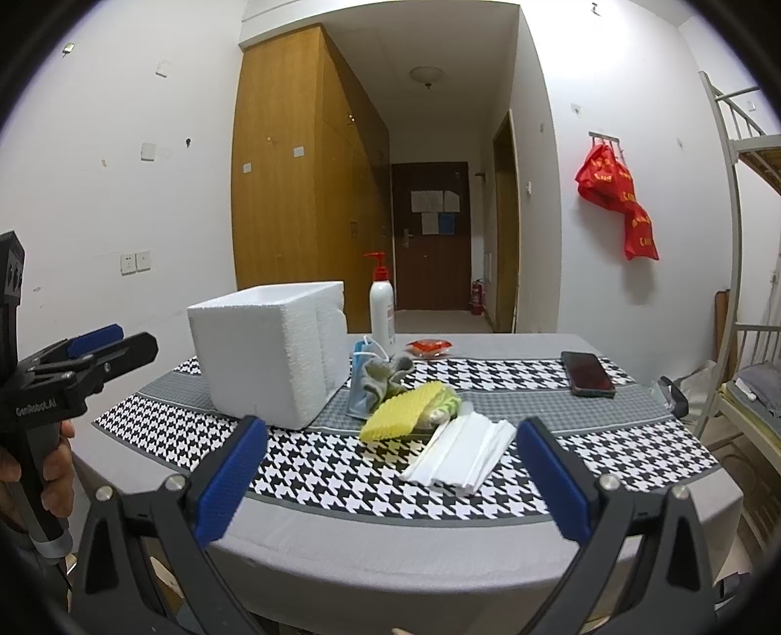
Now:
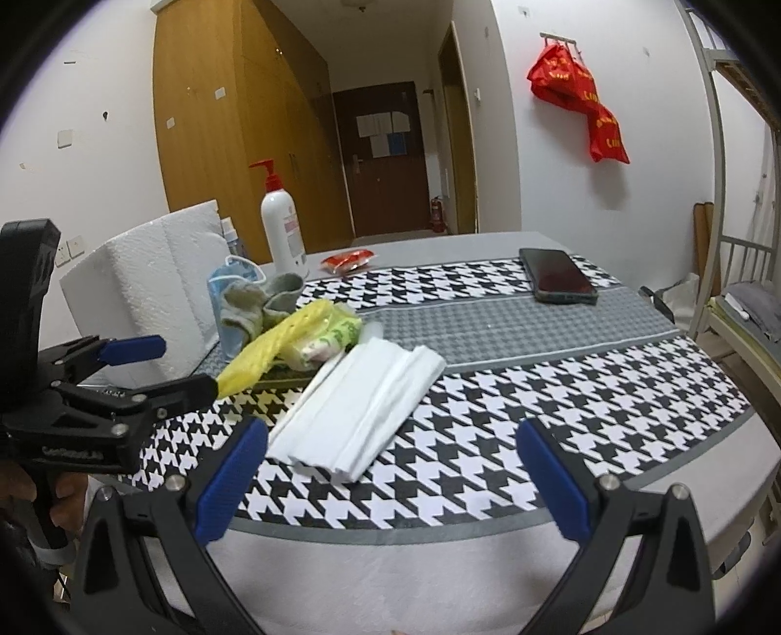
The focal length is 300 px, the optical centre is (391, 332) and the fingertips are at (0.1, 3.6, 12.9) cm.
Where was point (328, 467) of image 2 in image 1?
[460, 485]
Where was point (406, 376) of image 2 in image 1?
[497, 437]
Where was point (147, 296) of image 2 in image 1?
[301, 354]
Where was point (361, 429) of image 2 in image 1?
[475, 465]
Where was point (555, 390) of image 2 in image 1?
[582, 451]
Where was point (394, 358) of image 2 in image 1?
[488, 426]
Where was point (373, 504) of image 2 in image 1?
[484, 506]
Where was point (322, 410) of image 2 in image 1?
[449, 453]
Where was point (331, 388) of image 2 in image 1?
[451, 441]
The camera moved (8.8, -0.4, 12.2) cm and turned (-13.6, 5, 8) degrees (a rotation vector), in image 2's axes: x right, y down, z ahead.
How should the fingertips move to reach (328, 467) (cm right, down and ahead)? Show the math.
Match in image 1: (460, 485)
Lens distortion: too large to triangulate
Depth by eye: about 14.6 cm
Right of the camera: about -3.4 cm
Down from the camera: about 7.2 cm
Offset = (right, down, depth) - fingertips = (-3.4, 7.2, 14.6) - (0.1, 3.6, 12.9) = (-3.5, 3.6, 1.7) cm
Between the fingers? no
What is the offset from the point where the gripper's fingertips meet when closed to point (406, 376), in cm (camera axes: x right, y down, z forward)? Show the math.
Match in image 1: (497, 437)
Lens distortion: too large to triangulate
Depth by eye: about 20.5 cm
Right of the camera = (x - centre x) * depth / focal length = (406 - 391) * 20.5 / 300 = 1.0 cm
Down from the camera = (y - centre y) * depth / focal length = (376 - 332) * 20.5 / 300 = 3.0 cm
Offset = (right, down, depth) - fingertips = (1.0, 3.0, 20.5) - (0.1, 3.6, 12.9) = (0.9, -0.6, 7.6) cm
Between the fingers? no
